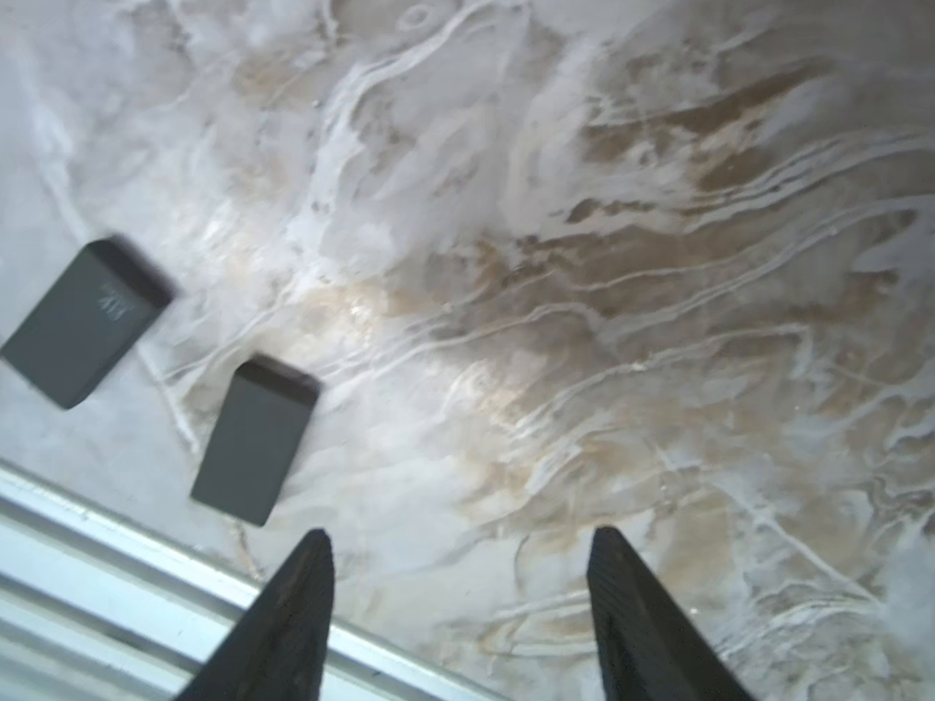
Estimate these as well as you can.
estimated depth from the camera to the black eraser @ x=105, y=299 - 14 cm.
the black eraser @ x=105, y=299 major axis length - 5 cm.
